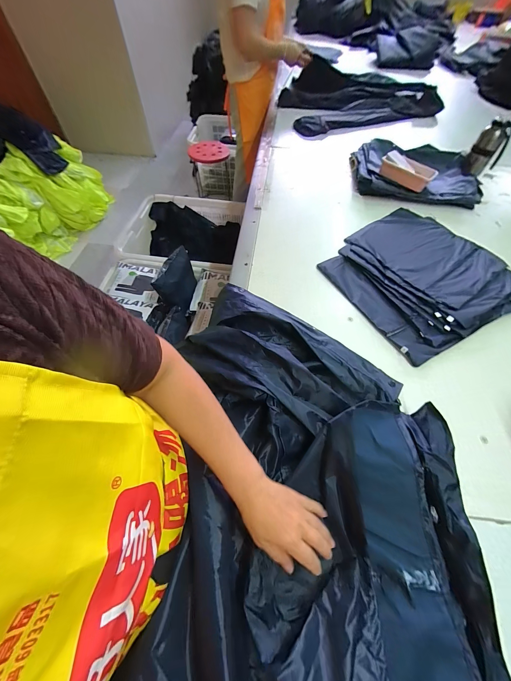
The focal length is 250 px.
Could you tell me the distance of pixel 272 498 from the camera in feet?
1.103

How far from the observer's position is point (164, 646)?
304 millimetres

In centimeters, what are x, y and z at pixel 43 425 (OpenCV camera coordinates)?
(-12.5, 5.0, 15.0)

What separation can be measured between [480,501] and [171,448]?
501 mm

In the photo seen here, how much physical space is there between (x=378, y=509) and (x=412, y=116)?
67.36 inches

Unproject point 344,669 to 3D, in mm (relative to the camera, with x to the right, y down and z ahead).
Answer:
(100, 370, 286)

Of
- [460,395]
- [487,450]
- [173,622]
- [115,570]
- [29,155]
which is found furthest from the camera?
[29,155]

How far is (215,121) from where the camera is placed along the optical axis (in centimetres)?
207.9

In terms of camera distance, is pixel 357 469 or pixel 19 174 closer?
pixel 357 469

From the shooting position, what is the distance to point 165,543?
314 millimetres

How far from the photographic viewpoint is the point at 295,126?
1161 mm

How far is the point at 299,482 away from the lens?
1.296 feet

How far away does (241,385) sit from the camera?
441 mm

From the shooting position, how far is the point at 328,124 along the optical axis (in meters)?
1.132

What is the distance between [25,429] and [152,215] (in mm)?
1698

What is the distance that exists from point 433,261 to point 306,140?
79.9 centimetres

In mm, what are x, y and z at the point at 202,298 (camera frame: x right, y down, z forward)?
(-237, -188, 1144)

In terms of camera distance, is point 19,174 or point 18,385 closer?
point 18,385

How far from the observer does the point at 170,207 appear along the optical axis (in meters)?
1.529

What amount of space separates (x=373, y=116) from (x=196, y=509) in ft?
5.567

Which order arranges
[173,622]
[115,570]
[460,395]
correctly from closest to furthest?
[115,570]
[173,622]
[460,395]

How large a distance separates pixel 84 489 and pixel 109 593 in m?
0.087

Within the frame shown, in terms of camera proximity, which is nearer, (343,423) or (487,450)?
(343,423)
